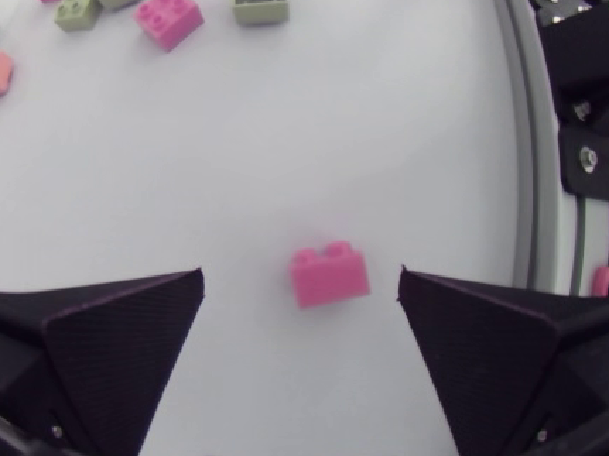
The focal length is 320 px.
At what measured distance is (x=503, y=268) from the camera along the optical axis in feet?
0.550

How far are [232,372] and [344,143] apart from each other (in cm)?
14.0

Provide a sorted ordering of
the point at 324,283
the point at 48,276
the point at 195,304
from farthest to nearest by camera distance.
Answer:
the point at 48,276 > the point at 324,283 > the point at 195,304

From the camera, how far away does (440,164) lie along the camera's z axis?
0.167m

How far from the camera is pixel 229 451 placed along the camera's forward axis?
163 mm

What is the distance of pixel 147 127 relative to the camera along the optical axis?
16.2 cm

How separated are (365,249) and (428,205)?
43mm

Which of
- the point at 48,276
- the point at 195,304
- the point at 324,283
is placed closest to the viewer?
the point at 195,304

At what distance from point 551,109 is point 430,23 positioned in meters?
0.096

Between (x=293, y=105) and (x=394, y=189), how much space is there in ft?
0.235

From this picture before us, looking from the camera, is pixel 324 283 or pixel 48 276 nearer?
pixel 324 283

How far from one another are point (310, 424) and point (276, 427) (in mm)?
20

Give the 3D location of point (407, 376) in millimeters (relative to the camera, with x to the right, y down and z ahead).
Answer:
(59, 88, 166)

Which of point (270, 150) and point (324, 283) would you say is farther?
point (270, 150)

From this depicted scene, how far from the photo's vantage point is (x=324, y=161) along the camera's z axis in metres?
0.165

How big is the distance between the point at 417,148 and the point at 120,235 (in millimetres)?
175

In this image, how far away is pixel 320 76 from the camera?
165 millimetres

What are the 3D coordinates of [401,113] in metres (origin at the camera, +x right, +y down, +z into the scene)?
(0.055, -0.063, 0.166)

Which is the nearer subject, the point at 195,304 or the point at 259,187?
the point at 195,304

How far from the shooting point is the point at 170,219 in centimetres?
16.3

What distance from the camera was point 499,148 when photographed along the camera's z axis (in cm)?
16.8

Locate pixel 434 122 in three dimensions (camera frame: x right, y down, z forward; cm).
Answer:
(7.5, -6.0, 16.7)

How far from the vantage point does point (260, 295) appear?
164 mm
